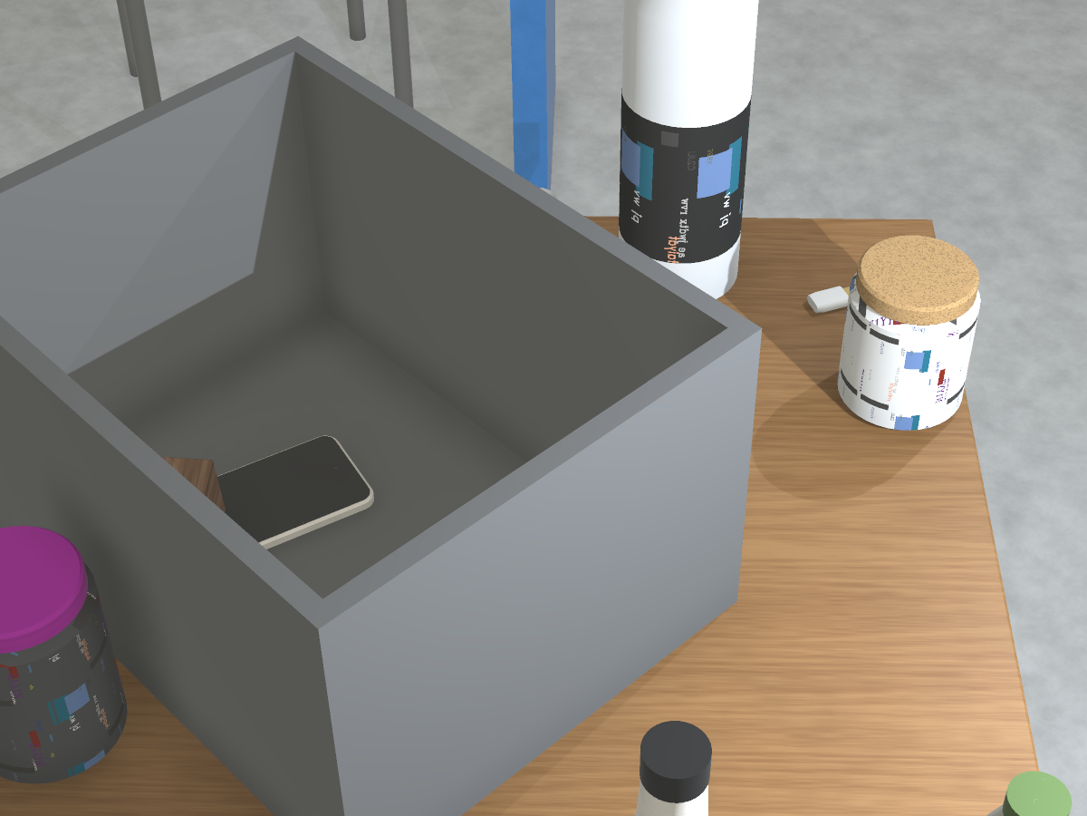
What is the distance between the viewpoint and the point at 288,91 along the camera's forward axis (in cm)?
122.0

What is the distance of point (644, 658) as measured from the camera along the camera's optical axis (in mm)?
1106

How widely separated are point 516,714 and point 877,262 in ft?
1.304

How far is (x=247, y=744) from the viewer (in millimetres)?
1019

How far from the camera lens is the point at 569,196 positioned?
115.73 inches

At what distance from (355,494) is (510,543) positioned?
0.293 meters

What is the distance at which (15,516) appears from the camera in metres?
1.142

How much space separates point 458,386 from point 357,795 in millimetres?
372

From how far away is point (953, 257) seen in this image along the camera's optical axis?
1.225 meters

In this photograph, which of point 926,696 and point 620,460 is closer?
point 620,460

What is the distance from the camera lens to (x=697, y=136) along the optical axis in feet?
4.126

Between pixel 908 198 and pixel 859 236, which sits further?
pixel 908 198

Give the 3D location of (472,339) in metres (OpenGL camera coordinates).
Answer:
(-0.046, 0.044, -1.216)

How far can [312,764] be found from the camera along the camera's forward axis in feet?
3.134

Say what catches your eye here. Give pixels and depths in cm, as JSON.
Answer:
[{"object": "USB stick", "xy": [829, 299], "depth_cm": 135.1}]

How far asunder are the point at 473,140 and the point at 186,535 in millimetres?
2179

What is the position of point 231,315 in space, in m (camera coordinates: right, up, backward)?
(-0.213, 0.063, -1.288)

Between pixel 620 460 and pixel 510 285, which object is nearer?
pixel 620 460
